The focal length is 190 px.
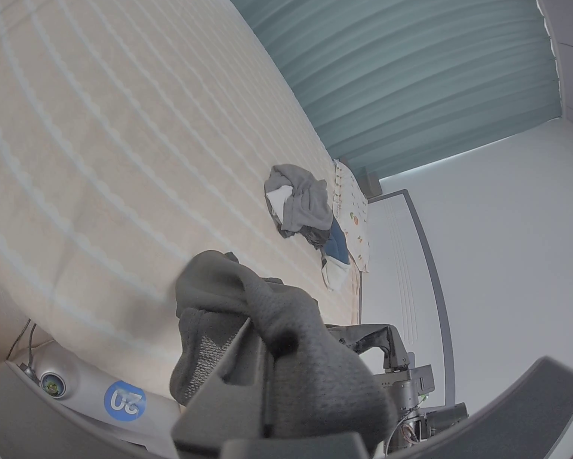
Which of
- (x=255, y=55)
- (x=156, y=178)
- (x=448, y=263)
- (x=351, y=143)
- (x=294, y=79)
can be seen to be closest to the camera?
(x=156, y=178)

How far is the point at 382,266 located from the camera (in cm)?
109.5

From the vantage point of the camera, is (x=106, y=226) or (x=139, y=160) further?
(x=139, y=160)

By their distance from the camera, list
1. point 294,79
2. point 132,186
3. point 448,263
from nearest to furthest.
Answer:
point 132,186
point 448,263
point 294,79

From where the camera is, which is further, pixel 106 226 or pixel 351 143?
pixel 351 143

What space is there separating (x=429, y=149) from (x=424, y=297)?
1.330 meters

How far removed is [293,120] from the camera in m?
0.907

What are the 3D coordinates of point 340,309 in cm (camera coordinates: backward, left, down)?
(-83.1, -24.3, 35.9)

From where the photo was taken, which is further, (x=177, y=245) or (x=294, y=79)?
(x=294, y=79)

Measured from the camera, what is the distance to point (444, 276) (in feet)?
2.788

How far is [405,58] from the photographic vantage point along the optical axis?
94.8 cm

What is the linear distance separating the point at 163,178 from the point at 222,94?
13.88 inches

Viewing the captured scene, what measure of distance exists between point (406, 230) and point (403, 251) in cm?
17.6

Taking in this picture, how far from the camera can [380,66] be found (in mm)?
1048

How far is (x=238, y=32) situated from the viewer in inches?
25.62

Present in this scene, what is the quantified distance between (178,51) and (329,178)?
1.007 metres

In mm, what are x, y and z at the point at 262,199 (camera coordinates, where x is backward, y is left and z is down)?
(-525, 67, -83)

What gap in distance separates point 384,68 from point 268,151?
127.5cm

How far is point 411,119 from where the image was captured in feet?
4.154

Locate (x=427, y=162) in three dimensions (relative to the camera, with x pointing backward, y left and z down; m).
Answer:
(-1.468, -1.280, -0.568)

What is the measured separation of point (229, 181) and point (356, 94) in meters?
1.407

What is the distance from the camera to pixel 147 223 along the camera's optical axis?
256 mm

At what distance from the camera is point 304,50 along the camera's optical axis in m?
1.082
